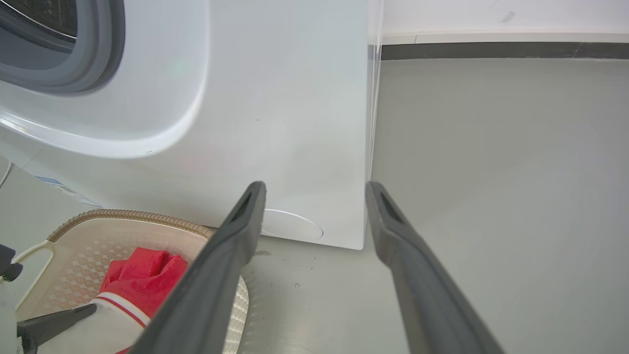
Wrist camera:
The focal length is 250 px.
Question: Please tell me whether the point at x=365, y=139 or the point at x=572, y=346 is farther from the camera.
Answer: point at x=572, y=346

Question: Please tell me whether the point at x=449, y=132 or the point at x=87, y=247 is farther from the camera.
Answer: point at x=449, y=132

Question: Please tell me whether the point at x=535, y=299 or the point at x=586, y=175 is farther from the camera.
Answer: point at x=586, y=175

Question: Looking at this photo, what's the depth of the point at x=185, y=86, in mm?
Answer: 204

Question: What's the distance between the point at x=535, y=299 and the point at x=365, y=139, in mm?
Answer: 373

